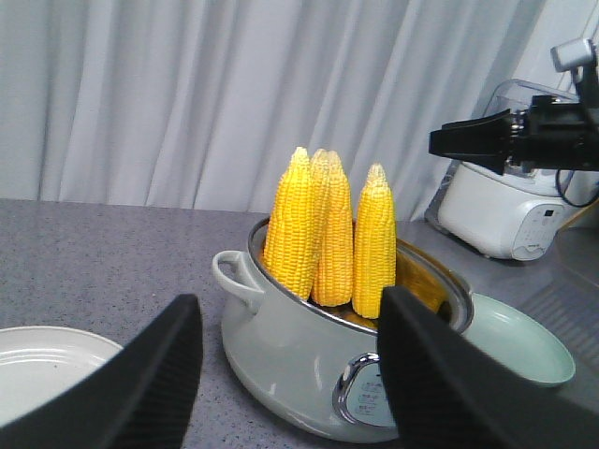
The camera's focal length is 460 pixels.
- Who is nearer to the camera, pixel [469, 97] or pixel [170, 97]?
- pixel [170, 97]
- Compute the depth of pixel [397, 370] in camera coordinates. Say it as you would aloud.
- ten centimetres
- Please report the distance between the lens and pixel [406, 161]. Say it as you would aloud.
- one hundred centimetres
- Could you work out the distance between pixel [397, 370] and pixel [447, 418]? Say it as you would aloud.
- three centimetres
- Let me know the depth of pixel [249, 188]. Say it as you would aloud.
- eighty-five centimetres
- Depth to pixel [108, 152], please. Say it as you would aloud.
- seventy-three centimetres
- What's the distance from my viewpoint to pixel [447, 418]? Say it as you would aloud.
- eight centimetres
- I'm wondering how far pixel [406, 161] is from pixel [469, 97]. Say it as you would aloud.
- nineteen centimetres
